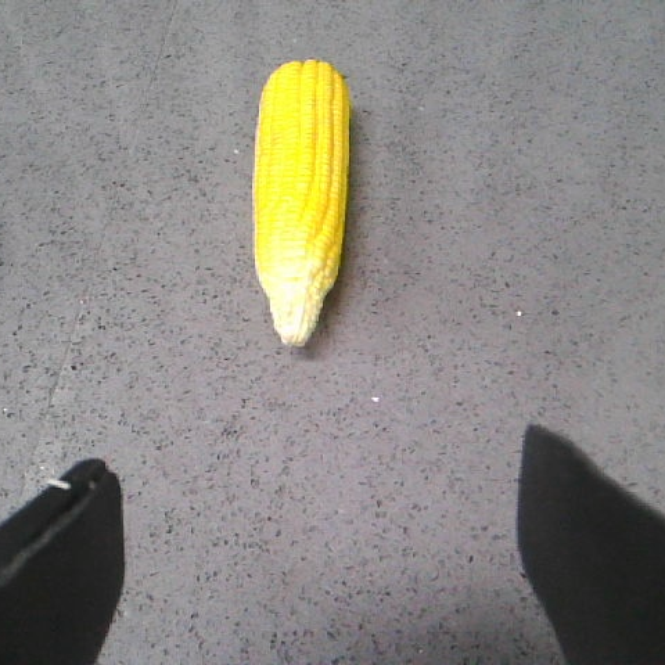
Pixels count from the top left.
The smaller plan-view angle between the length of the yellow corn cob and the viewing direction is 1°.
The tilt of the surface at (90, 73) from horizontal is 0°.
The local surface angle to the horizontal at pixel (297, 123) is 3°.
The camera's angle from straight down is 34°.
